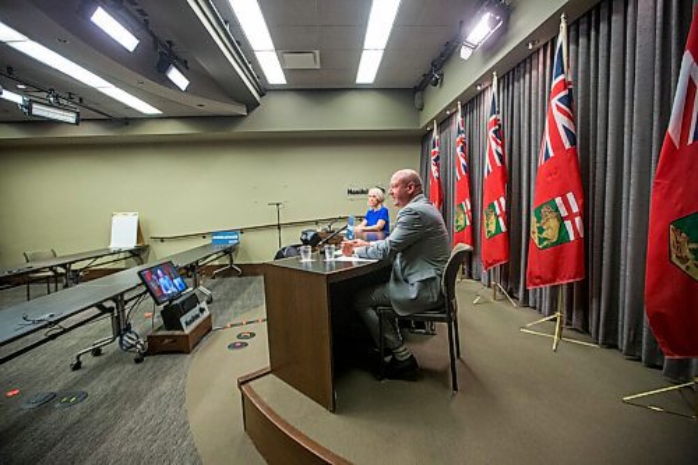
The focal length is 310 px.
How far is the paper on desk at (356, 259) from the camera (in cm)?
186.0
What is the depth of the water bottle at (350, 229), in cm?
264.1
